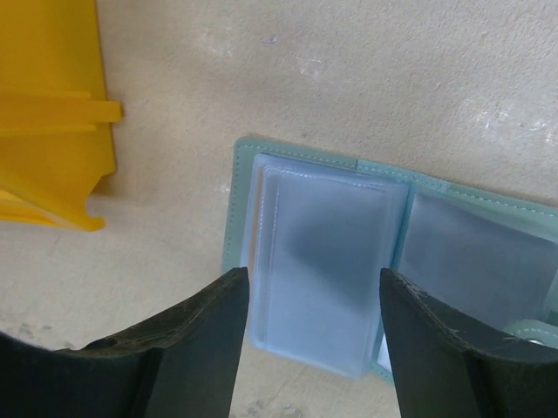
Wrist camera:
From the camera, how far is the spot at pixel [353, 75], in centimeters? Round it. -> Approximately 16 centimeters
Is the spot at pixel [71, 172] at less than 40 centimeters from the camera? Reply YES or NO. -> YES
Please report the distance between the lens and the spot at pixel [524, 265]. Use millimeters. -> Approximately 145 millimeters
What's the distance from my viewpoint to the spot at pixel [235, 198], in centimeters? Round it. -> Approximately 19 centimeters
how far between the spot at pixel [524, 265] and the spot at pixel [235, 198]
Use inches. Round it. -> Approximately 5 inches
